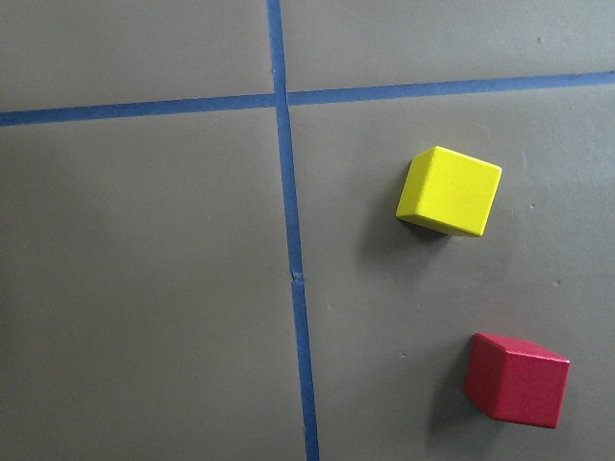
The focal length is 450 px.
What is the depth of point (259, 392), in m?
0.35
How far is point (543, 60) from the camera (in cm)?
37.6
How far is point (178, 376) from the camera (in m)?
0.35
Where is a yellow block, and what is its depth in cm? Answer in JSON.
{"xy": [452, 186], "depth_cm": 31.2}
